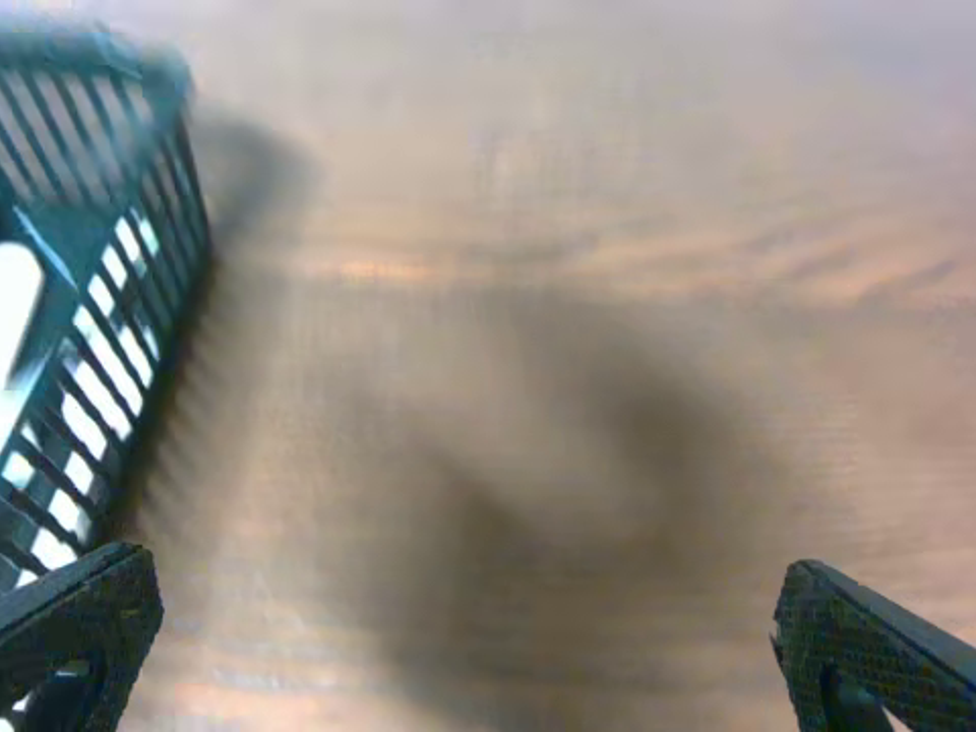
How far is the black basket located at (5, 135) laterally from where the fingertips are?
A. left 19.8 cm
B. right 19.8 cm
A
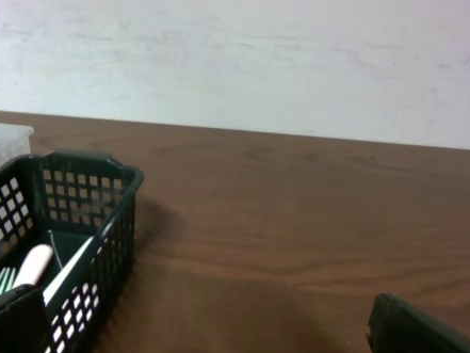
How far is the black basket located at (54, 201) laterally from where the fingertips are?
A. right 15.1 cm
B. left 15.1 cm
B
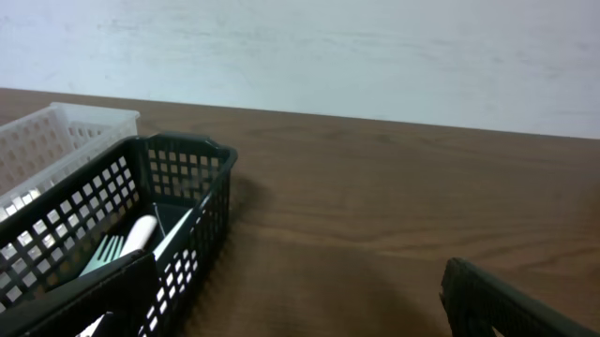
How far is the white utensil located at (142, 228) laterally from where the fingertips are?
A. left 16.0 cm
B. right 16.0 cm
A
